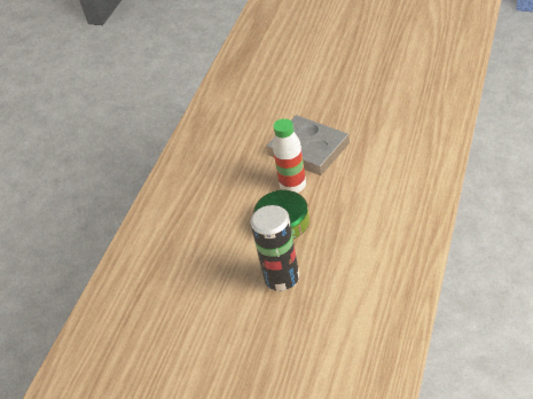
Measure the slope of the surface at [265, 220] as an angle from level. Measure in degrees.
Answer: 0 deg
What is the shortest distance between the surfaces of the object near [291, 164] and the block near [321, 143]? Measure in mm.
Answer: 16 mm
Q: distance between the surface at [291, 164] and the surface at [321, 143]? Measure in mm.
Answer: 113 mm
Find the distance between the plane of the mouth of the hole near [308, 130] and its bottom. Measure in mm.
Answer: 9 mm
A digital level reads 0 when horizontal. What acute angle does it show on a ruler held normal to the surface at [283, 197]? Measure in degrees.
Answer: 90 deg
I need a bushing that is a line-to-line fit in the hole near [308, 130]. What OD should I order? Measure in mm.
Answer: 34 mm
